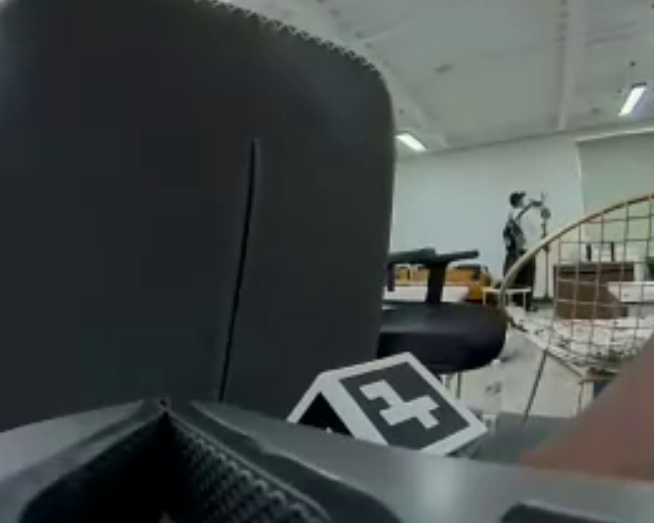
What distance is the chair seen at (134, 222) from the camera at?
Answer:
It's 16.7 centimetres away.
For this image, determine the depth of the point at (59, 159).
Answer:
13.5 centimetres from the camera.
The point at (61, 365) and the chair seen at (134, 222): distance?
Answer:
Best guess: 8.4 centimetres.
From the camera, how far is the point at (328, 139)?
Answer:
About 24.6 centimetres from the camera.
Quick one: depth of the point at (61, 365)?
Answer:
It's about 15.7 centimetres away.
What is the distance between the point at (328, 139) and the point at (461, 132), measured point to point?
Answer:
Estimated: 663.7 centimetres.
Determine whether the point at (157, 330) is located at a distance greater than 40 centimetres from the camera.
Answer:
No.
Now determine: the point at (461, 132) or the point at (174, 56), which is farther from the camera?
Answer:
It would be the point at (461, 132).
